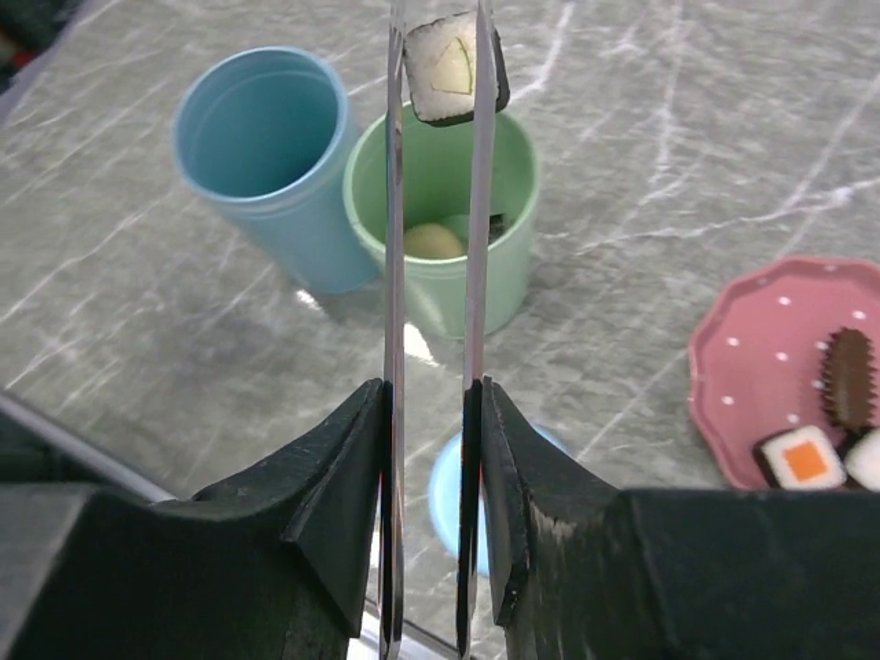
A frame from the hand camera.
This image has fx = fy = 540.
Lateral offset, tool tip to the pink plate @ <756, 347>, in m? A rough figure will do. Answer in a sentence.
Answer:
Laterally, the pink plate @ <756, 347> lies away from the gripper tips by 0.23 meters right.
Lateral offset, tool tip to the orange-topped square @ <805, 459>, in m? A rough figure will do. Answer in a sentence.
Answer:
Laterally, the orange-topped square @ <805, 459> lies away from the gripper tips by 0.24 meters right.
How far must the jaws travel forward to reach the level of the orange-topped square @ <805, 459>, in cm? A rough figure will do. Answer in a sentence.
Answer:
Depth-wise, along the approach, the orange-topped square @ <805, 459> lies in front of the fingers by 8 centimeters.
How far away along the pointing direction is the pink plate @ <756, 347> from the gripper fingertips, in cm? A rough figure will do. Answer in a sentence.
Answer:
For the fingertips to be even with the pink plate @ <756, 347>, the arm must advance 16 centimeters.
